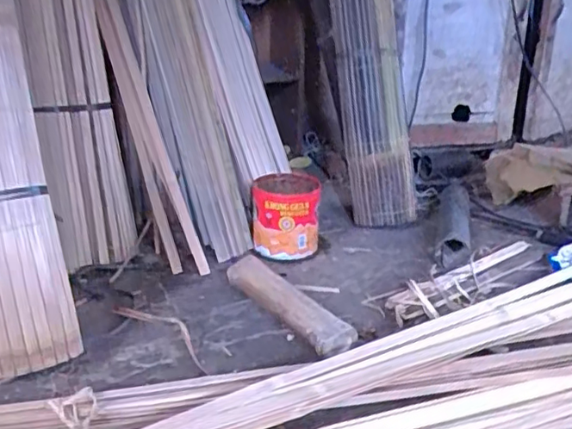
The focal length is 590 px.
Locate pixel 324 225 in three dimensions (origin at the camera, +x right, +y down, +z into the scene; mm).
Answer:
(95, 27, 1476)

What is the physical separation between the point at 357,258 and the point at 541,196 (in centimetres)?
56.8

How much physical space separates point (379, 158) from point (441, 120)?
16.37 inches

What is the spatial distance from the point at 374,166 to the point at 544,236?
42.6cm

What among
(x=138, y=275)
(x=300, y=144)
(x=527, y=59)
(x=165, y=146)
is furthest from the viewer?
(x=300, y=144)

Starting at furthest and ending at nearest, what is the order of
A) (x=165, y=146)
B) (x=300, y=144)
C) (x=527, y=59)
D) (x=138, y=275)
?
(x=300, y=144) > (x=527, y=59) > (x=165, y=146) > (x=138, y=275)

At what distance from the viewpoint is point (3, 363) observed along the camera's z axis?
2.889 feet

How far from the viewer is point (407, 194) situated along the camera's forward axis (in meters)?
1.411

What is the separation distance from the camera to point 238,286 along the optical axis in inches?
46.99

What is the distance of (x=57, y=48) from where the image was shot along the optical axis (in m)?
1.633

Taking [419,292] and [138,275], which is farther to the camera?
[138,275]

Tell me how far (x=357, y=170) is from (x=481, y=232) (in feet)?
1.124

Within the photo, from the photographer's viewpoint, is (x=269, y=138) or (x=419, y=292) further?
(x=269, y=138)

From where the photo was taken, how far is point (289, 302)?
3.563 feet

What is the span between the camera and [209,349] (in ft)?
3.392

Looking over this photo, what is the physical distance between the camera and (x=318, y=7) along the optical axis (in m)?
1.439

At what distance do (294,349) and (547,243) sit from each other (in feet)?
2.292

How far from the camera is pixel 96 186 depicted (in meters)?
1.549

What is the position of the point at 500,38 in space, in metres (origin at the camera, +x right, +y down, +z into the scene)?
(0.605, -0.496, 1.667)

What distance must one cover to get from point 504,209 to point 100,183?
106.6cm

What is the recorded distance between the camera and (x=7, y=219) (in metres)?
0.936

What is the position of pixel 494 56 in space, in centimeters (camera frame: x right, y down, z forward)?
(60.0, -45.6, 170.8)

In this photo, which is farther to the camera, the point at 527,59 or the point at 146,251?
the point at 527,59
